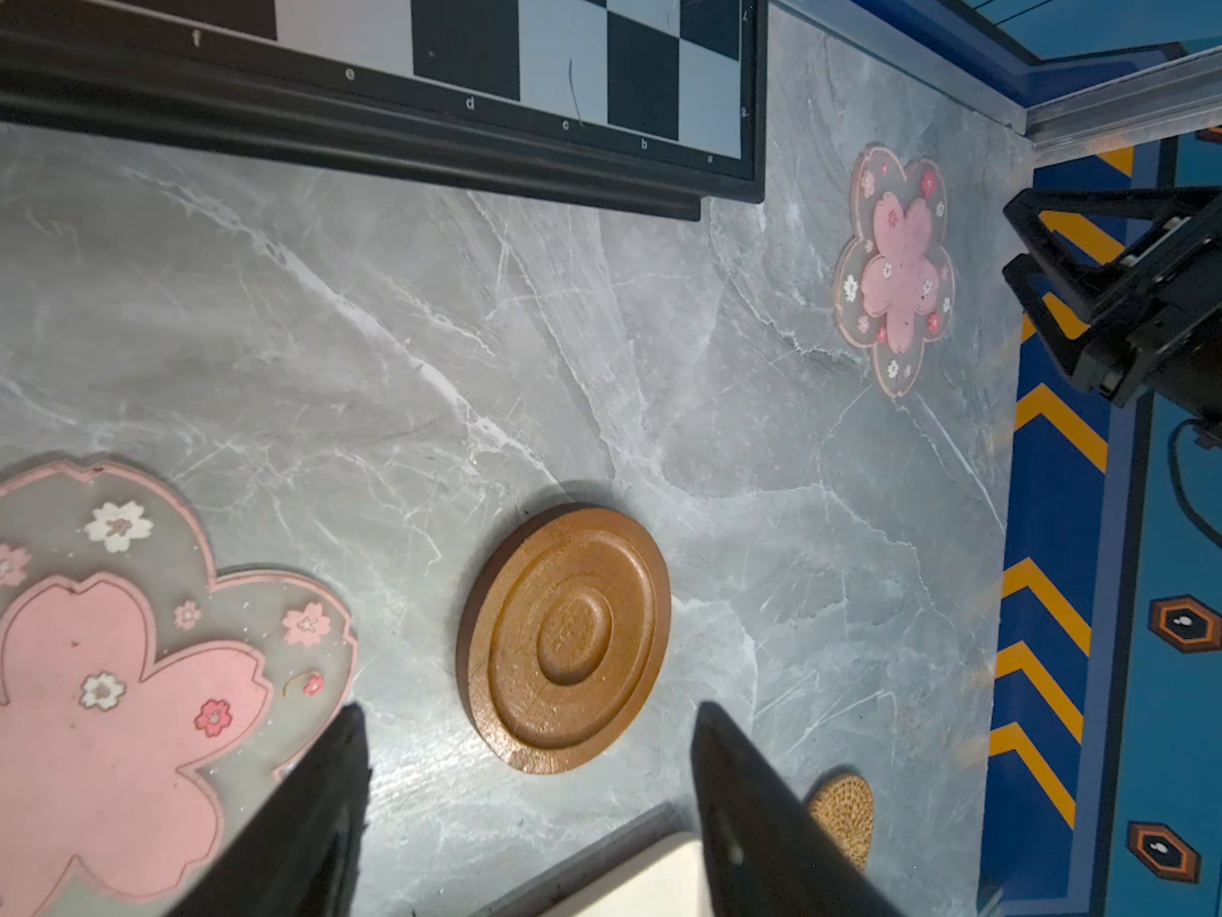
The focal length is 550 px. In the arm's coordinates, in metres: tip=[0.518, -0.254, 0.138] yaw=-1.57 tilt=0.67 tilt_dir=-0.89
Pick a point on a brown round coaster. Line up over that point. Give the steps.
Brown round coaster: at (565, 639)
Where the gripper would land: (350, 559)
Error right in the image ≈ 0.091 m
Error up in the image ≈ -0.047 m
Image right, in the arm's axes = (cos(yaw), sin(yaw)) = (cos(-1.57), sin(-1.57)) = (0.001, -1.000)
Image up, in the arm's axes = (-sin(yaw), cos(yaw)) = (1.000, 0.001)
Move = error right · image right + error up · image up = 0.091 · (0.001, -1.000) + (-0.047) · (1.000, 0.001) = (-0.047, -0.091) m
Target = tip + move = (0.518, -0.254) + (-0.047, -0.091) = (0.471, -0.345) m
Distance to move = √((-0.047)² + (-0.091)²) = 0.102 m
Already lined up (within 0.02 m)? 0.102 ≥ 0.02, so no
